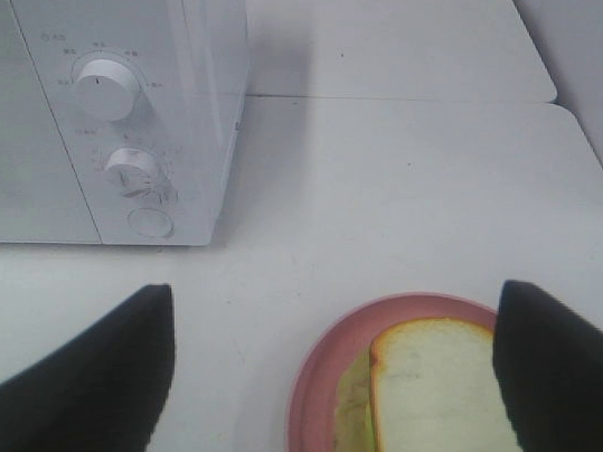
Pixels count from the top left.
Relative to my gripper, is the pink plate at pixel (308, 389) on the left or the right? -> left
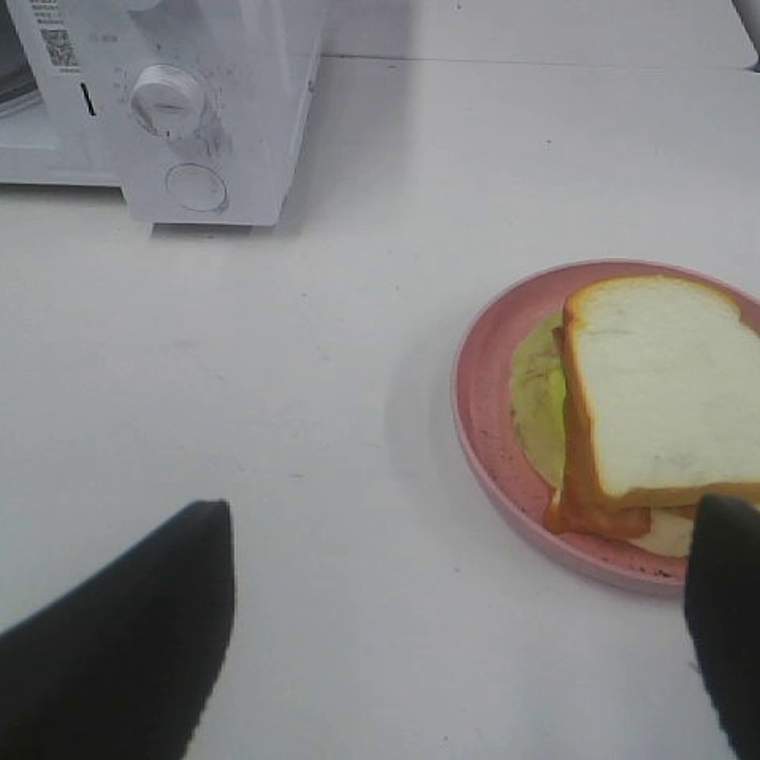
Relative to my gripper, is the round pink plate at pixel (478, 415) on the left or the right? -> right
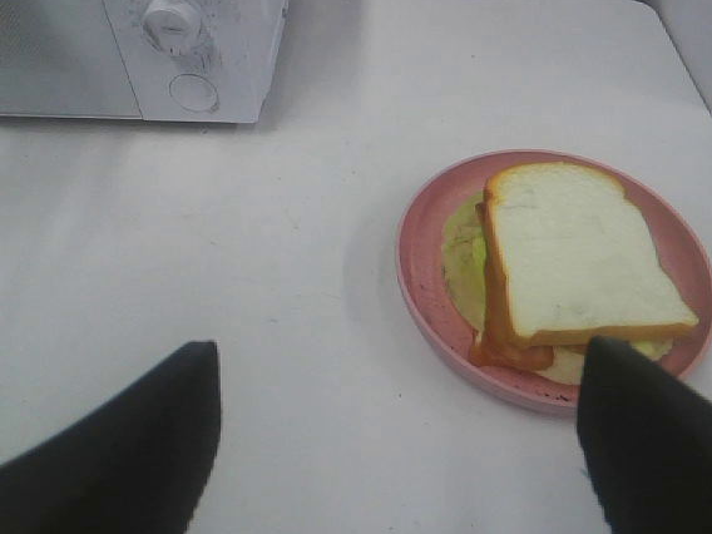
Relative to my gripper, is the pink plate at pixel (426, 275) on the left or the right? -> right
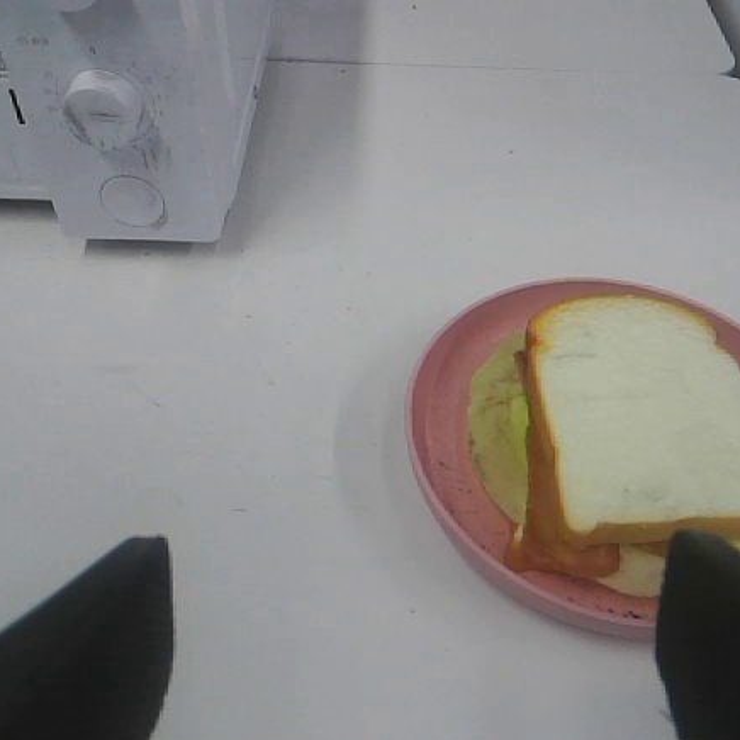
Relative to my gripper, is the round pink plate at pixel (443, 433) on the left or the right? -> right
